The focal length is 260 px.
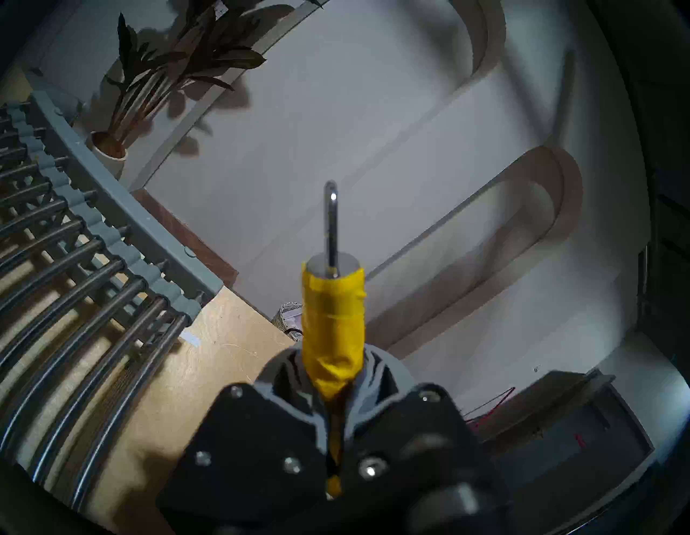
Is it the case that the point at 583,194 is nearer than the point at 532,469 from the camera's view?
Yes

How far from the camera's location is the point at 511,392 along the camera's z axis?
109.27 inches

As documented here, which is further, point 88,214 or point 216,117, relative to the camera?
point 216,117

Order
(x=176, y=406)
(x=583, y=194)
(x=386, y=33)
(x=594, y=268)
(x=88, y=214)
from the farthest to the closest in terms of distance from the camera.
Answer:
(x=594, y=268), (x=583, y=194), (x=386, y=33), (x=176, y=406), (x=88, y=214)

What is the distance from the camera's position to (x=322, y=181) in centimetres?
152.6

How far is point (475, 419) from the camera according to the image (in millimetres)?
2924

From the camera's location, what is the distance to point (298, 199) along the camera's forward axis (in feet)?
5.124

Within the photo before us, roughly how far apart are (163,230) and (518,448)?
442.7cm

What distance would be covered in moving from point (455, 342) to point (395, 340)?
47.1cm

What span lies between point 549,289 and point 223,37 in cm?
259.1

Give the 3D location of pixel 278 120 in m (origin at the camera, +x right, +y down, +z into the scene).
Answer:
(-0.329, -0.782, 1.363)

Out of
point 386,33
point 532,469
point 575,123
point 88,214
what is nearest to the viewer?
point 88,214

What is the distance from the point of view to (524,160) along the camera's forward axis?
1578 mm

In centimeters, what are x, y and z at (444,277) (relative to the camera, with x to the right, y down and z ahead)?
(78.3, 9.2, 192.3)

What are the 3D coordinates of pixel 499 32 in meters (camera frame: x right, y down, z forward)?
(0.856, -1.241, 1.098)

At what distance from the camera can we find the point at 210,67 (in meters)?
1.007

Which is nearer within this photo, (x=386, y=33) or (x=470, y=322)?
(x=386, y=33)

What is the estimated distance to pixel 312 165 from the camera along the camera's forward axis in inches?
58.43

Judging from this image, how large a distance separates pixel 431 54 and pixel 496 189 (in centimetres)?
93.4

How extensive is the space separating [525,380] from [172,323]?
11.963ft

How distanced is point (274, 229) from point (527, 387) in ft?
10.995

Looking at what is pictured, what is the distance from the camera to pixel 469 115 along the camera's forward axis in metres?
1.258

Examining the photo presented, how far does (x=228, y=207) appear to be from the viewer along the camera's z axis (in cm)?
154.7
